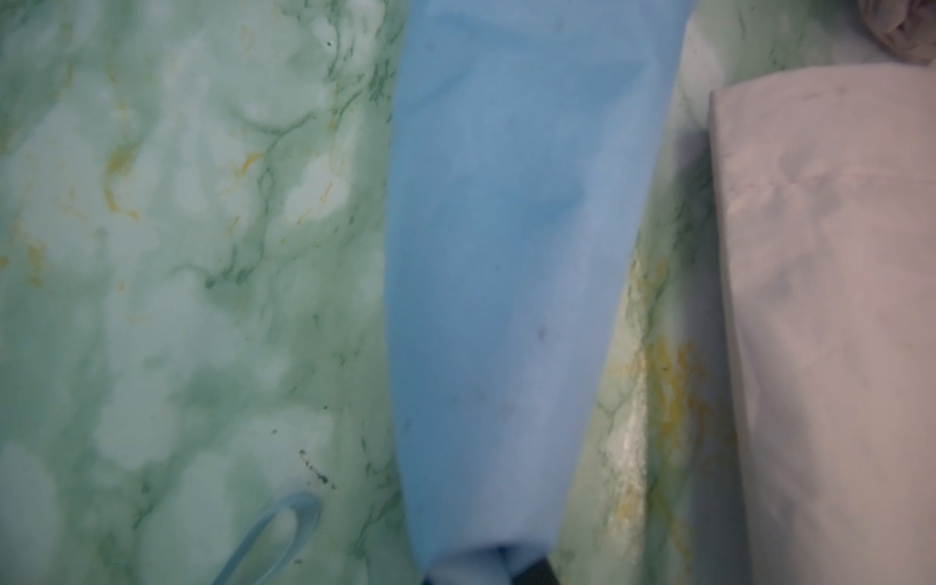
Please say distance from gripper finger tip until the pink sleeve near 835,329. ~8.7cm
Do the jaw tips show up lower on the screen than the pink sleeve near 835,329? yes
